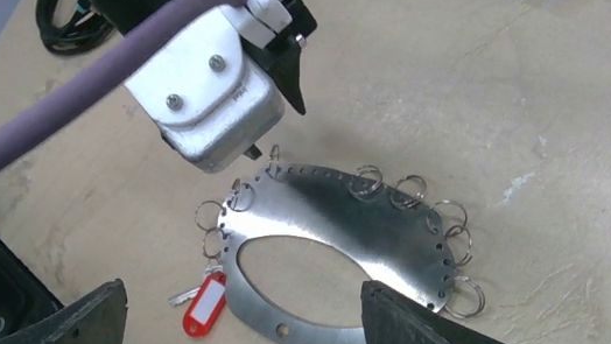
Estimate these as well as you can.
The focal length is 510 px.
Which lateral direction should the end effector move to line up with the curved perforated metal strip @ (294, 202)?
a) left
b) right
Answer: b)
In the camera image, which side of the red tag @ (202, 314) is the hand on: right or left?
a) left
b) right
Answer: b)
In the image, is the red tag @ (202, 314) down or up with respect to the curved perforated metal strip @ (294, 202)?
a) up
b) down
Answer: b)
